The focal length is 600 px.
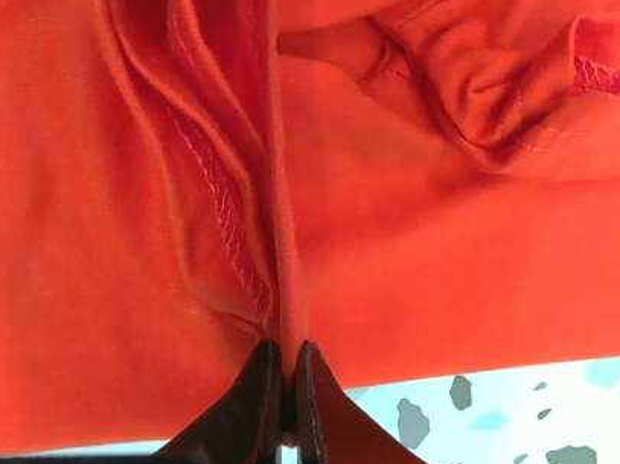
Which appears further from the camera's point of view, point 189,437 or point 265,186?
point 265,186

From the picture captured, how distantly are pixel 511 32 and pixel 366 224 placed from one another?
0.201 feet

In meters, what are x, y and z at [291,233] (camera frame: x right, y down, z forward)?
(-0.005, 0.001, 0.151)

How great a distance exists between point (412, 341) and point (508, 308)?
33mm

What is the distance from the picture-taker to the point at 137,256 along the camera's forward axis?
0.159 metres

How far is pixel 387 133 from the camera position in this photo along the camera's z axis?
0.540 feet

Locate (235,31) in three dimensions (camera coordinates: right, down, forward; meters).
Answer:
(-0.018, -0.048, 0.149)

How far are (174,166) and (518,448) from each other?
16.2 centimetres

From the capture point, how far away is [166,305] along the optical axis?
162mm

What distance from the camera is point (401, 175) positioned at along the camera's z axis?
0.565 ft

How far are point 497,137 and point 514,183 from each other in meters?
0.029

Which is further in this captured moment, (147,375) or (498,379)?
(498,379)

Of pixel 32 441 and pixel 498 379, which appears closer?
pixel 32 441

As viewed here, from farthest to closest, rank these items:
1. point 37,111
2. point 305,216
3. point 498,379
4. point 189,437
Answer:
point 498,379
point 305,216
point 37,111
point 189,437

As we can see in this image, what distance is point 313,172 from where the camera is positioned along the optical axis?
168 mm

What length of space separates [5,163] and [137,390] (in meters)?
0.070

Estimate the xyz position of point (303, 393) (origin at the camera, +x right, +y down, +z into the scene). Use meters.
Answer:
(-0.001, 0.029, 0.106)

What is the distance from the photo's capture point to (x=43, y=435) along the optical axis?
16.5cm

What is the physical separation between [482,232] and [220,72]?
90 mm

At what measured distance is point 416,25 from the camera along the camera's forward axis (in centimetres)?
15.8

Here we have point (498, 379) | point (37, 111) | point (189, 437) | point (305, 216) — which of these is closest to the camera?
point (189, 437)

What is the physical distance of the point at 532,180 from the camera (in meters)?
0.179

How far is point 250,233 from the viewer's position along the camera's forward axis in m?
0.152
